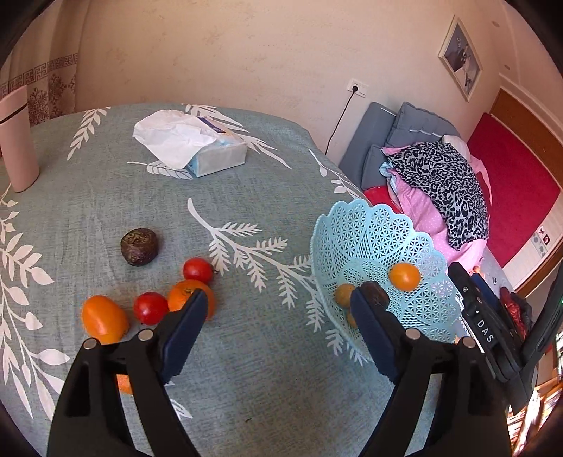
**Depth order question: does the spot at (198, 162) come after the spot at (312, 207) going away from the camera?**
No.

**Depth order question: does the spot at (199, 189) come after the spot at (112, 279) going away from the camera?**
Yes.

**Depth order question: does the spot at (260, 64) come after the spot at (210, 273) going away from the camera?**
Yes.

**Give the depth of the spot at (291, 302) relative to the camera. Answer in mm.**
Looks like 210 mm.

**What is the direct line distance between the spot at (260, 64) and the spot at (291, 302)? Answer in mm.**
roughly 1064 mm

